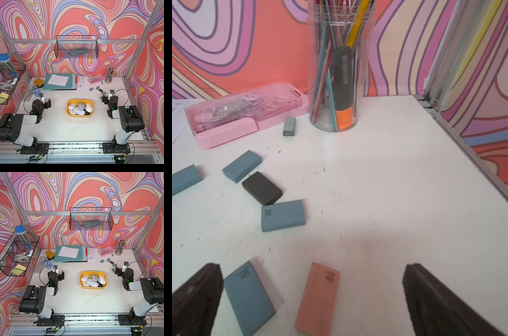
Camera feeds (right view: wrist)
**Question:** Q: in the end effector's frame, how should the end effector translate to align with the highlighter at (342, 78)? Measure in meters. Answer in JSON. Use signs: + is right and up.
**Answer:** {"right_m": 0.031, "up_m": 0.075}

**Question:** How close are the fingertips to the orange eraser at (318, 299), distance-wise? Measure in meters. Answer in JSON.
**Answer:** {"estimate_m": 0.077}

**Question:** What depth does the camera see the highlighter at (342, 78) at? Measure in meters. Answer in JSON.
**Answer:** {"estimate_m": 0.267}

